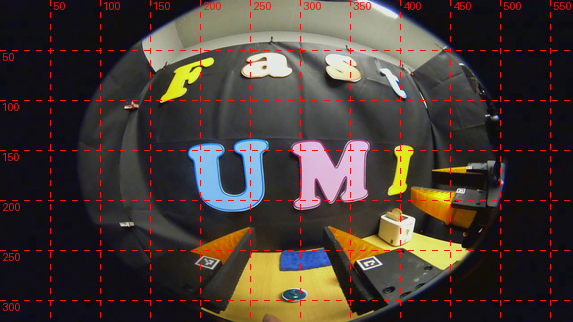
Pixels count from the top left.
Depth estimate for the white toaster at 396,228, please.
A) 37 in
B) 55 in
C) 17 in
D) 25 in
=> C
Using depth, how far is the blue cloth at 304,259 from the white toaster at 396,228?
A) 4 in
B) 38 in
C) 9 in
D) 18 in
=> D
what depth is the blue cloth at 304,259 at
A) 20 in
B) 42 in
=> A
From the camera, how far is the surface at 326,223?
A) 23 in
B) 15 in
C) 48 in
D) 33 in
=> A
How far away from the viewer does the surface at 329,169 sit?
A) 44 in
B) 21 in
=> B
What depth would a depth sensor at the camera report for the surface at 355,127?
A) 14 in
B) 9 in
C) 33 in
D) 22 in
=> D
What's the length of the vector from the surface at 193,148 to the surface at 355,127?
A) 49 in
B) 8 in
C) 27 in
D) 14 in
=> C
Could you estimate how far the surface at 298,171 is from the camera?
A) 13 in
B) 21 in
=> B
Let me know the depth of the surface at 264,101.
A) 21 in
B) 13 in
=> A
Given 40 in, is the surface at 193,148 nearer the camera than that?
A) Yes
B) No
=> A
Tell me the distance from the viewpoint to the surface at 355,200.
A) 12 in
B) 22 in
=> B
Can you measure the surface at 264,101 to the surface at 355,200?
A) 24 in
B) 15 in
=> A
